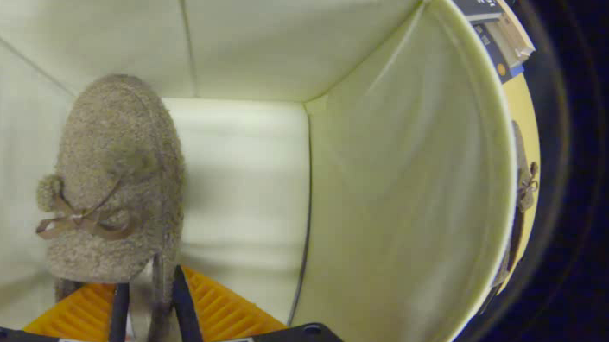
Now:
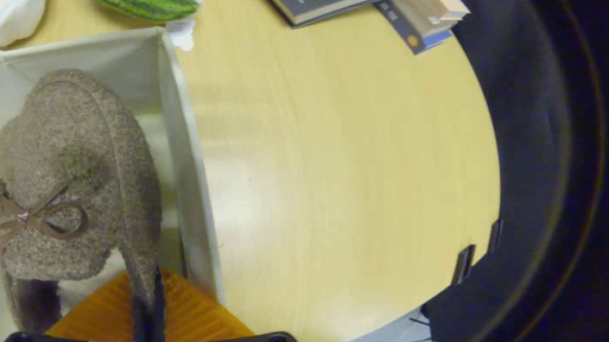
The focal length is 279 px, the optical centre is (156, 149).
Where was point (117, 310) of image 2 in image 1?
on the gripper
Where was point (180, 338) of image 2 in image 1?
on the gripper
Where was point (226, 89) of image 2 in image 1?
hidden
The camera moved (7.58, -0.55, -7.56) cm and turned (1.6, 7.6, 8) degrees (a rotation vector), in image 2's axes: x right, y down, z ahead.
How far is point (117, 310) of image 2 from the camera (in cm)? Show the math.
Match in image 1: it moves with the camera, so can't triangulate
Depth by eye: about 9.7 cm
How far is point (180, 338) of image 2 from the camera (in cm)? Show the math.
Match in image 1: it moves with the camera, so can't triangulate
Depth by eye: about 7.5 cm
